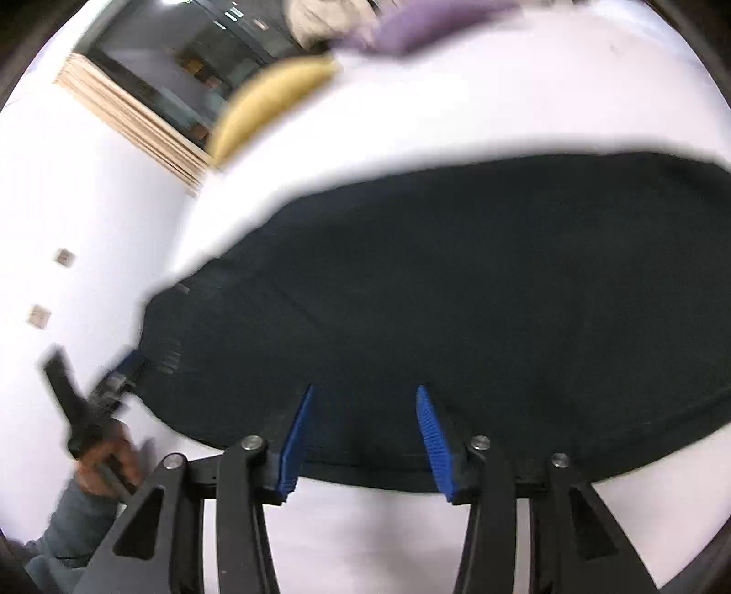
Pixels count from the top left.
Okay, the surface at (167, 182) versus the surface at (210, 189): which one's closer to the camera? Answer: The surface at (210, 189).
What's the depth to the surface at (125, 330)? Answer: 36.1 inches.
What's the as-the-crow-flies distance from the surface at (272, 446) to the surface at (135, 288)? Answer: 58.6 inches.
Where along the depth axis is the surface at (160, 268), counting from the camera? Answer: 50.7 inches.
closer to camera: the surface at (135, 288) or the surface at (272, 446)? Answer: The surface at (272, 446).
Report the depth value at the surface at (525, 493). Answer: 2.5 inches.
